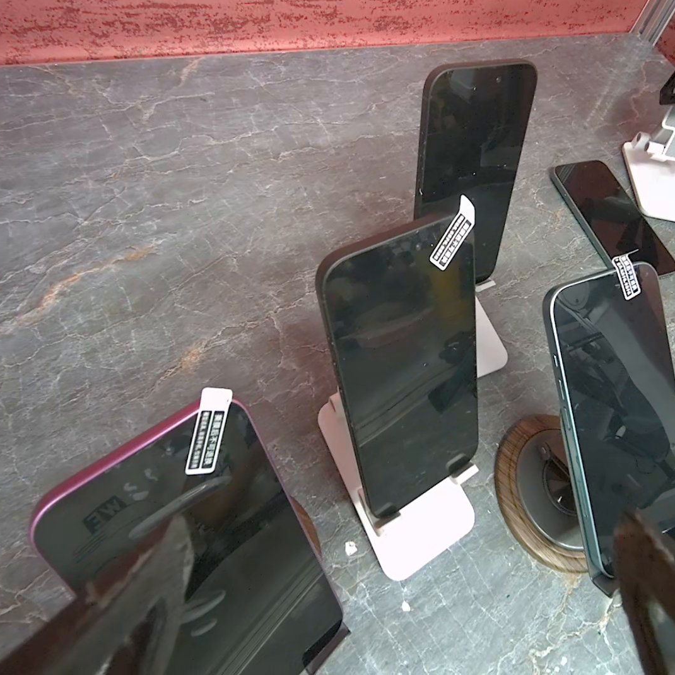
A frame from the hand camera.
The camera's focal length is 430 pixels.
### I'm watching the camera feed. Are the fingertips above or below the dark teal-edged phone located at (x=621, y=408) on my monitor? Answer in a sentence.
The fingertips appear below the dark teal-edged phone located at (x=621, y=408) in the 2D image.

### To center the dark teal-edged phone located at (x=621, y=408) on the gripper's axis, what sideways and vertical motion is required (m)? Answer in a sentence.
To center the dark teal-edged phone located at (x=621, y=408) on the tool axis, the gripper moves 0.117 meters to the right and 0.062 meters down.

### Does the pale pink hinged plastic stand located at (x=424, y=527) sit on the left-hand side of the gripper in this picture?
No.

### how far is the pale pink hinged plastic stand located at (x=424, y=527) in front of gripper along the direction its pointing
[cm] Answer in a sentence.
Along the tool axis, the pale pink hinged plastic stand located at (x=424, y=527) sits beyond the tool tip by 11.4 centimeters.

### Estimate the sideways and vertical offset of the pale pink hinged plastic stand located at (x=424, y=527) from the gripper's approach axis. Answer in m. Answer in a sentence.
The sideways and vertical offset from the gripper's axis to the pale pink hinged plastic stand located at (x=424, y=527) is 0.016 meters to the right and 0.151 meters down.

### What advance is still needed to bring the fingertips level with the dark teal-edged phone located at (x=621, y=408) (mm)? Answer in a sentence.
In the gripper's forward direction, the gap from the tips to the dark teal-edged phone located at (x=621, y=408) measures 112 millimeters.

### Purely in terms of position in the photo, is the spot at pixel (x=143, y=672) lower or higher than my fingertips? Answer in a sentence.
The spot at pixel (x=143, y=672) is lower in the photo.

